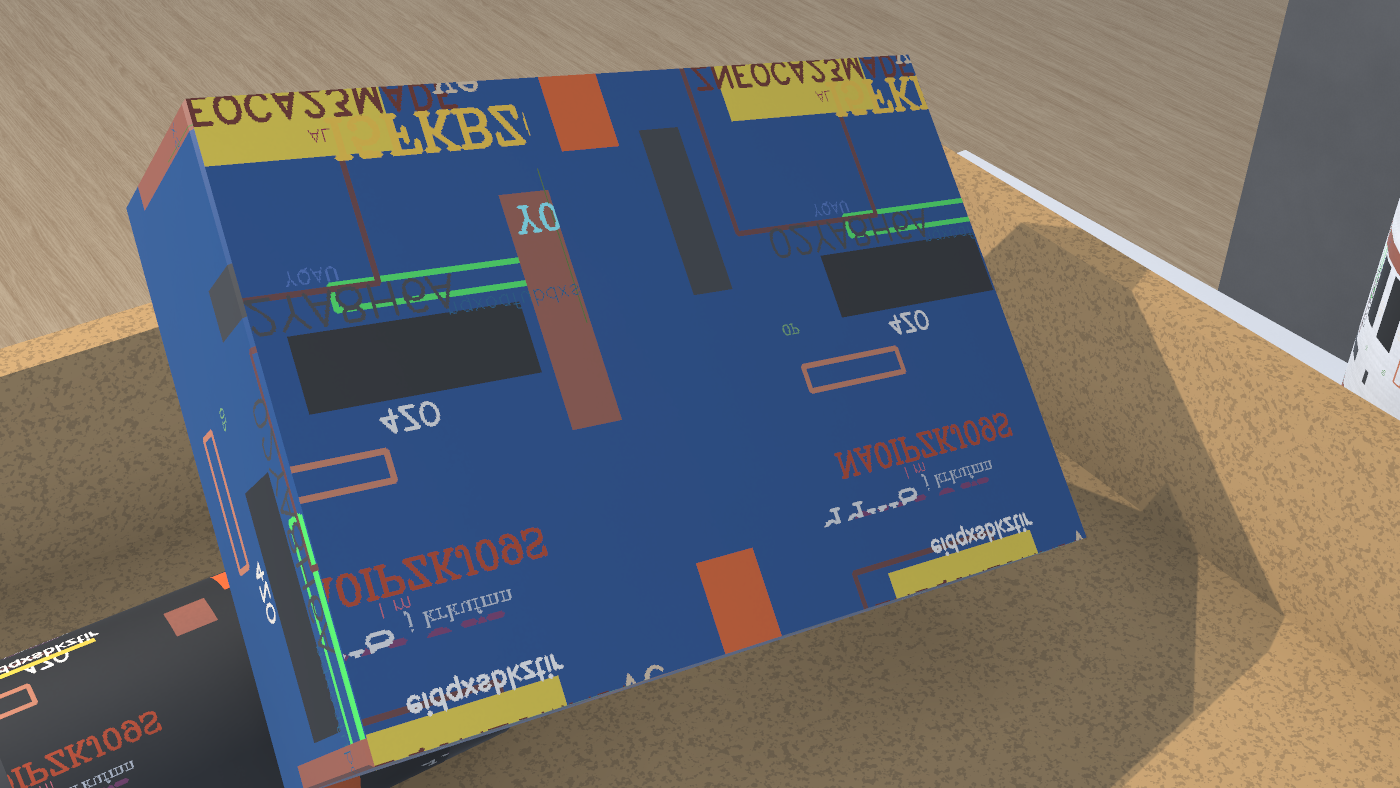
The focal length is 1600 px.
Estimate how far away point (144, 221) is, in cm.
36.8
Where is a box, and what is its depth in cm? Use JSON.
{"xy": [577, 383], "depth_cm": 36.1}
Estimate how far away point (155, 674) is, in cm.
36.2
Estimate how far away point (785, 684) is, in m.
0.45
